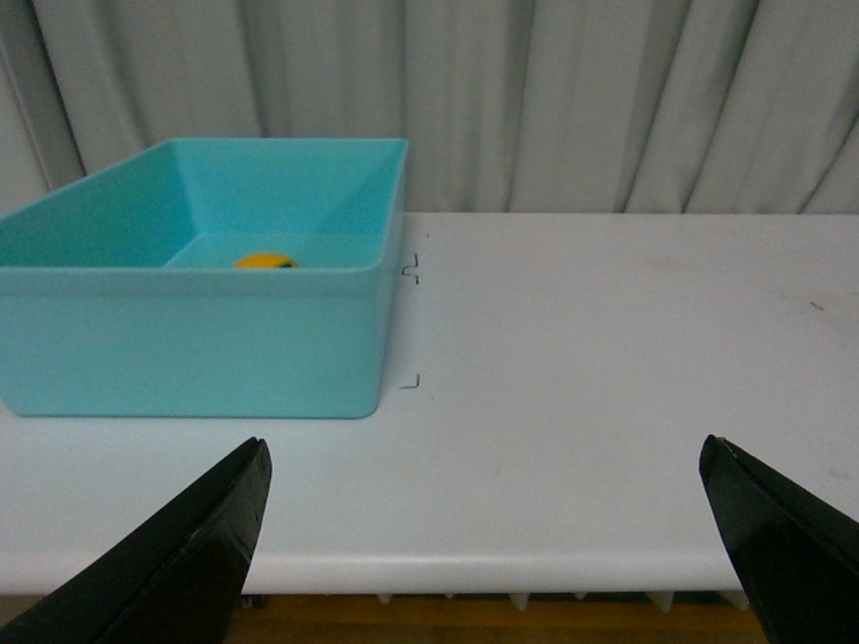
How far is the turquoise bin at (201,329) from the end of the gripper fingers in mm?
244
